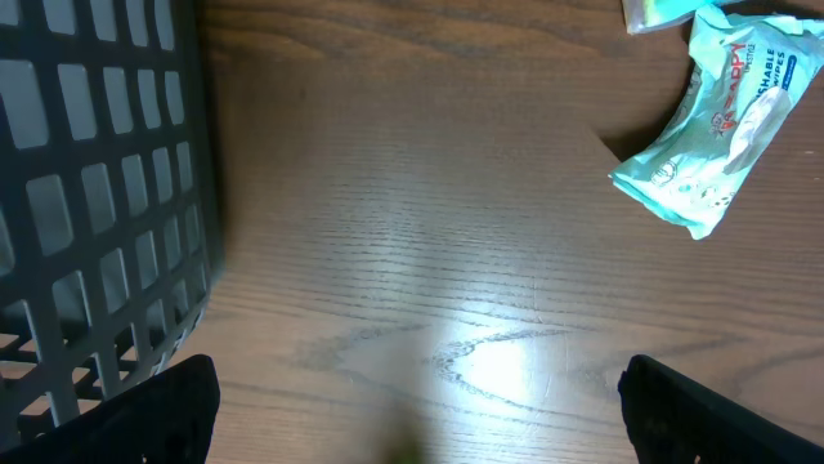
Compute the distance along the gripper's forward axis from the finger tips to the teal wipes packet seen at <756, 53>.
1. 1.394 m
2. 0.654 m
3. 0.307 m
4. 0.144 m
4
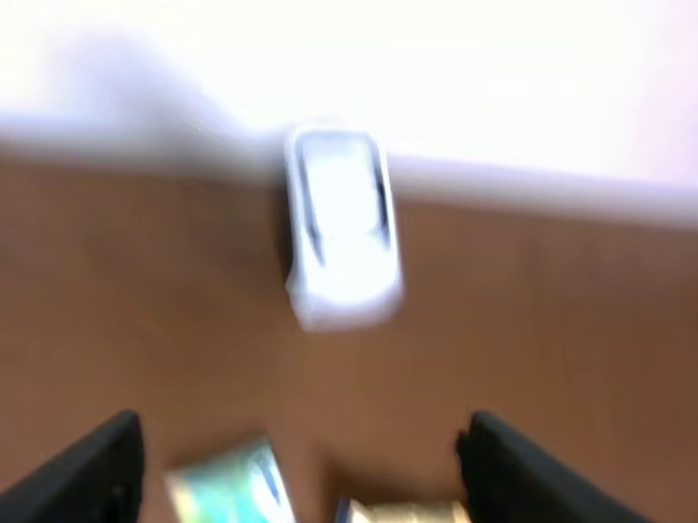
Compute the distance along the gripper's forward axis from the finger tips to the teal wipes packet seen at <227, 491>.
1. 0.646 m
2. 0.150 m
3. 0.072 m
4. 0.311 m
2
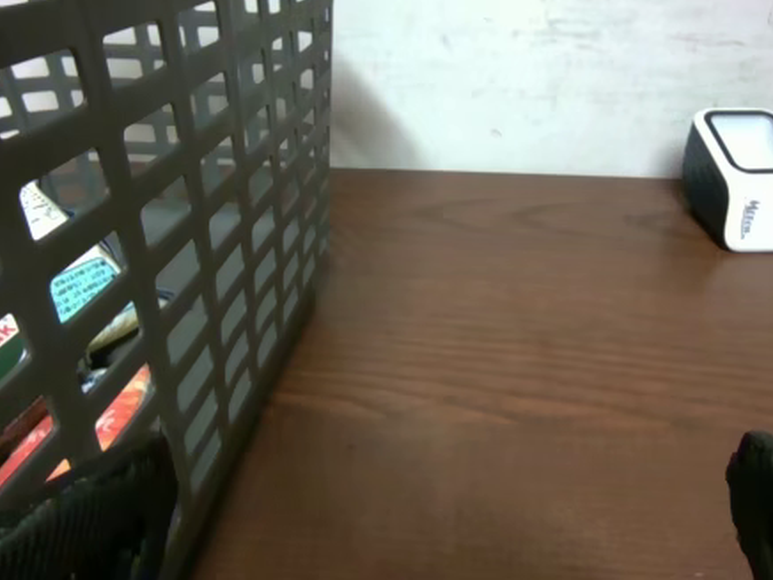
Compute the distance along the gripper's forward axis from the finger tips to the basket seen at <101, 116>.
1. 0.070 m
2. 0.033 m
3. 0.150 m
1
